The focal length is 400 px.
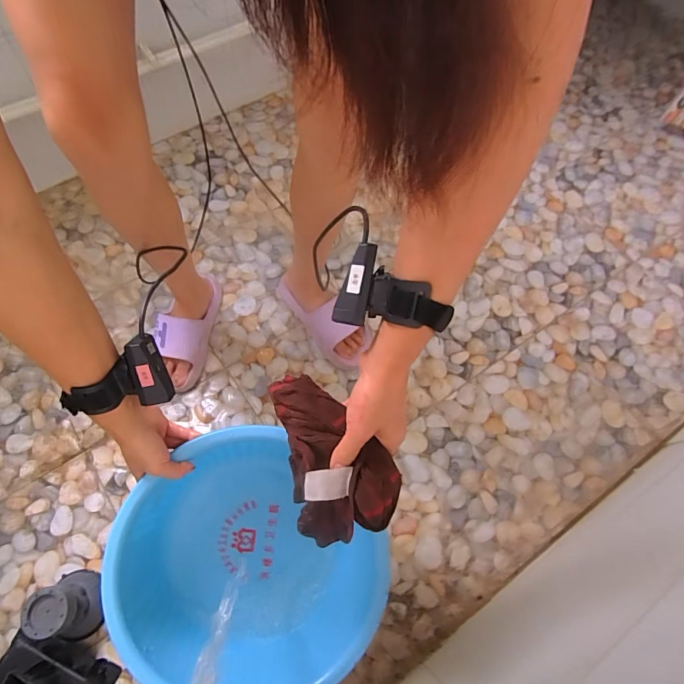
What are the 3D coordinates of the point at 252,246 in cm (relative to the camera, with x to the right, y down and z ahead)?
(-21.8, -22.0, 97.9)

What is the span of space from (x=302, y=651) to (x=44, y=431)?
62.0 centimetres

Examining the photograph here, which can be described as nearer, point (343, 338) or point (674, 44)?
point (343, 338)

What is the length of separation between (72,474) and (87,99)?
2.017 feet

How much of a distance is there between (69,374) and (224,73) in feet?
3.694

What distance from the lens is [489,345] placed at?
2.946 feet

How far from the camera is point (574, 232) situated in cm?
106.0

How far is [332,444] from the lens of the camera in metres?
0.394

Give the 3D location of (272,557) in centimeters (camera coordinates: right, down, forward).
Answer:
(-11.3, 34.5, 60.1)

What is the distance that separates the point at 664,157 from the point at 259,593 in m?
1.423

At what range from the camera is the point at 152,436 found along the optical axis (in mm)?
430

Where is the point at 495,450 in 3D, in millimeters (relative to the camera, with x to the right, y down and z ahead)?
(289, 211, 777)

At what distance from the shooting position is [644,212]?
3.610 feet

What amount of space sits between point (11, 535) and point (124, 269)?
0.581m

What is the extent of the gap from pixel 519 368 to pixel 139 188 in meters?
0.759

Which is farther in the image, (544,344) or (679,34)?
(679,34)

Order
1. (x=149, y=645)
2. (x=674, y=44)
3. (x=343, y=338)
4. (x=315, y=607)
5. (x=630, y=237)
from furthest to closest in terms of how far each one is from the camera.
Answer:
1. (x=674, y=44)
2. (x=630, y=237)
3. (x=343, y=338)
4. (x=315, y=607)
5. (x=149, y=645)

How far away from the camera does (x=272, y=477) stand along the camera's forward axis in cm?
63.2

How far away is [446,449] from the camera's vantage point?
771mm

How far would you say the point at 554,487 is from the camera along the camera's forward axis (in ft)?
2.444

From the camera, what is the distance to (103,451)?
715 mm

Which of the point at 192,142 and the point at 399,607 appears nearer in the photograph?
the point at 399,607

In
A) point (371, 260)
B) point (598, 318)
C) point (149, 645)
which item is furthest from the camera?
point (598, 318)
